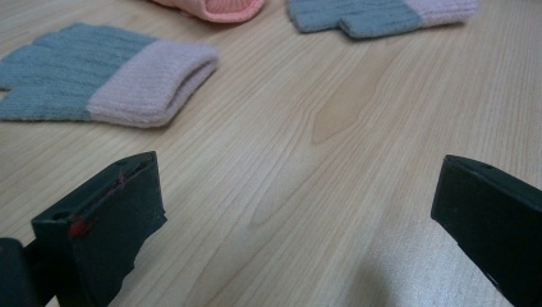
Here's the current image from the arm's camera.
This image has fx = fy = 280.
[request] If paper is unrolled rightward across the image from beyond both, which of the knit glove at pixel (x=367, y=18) or the pale pink cuff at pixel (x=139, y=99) vanishes under it first?
[reply] the pale pink cuff
[request] In a mirror-image copy of this photo, is the knit glove to the left or right of the pale pink cuff?
[reply] left
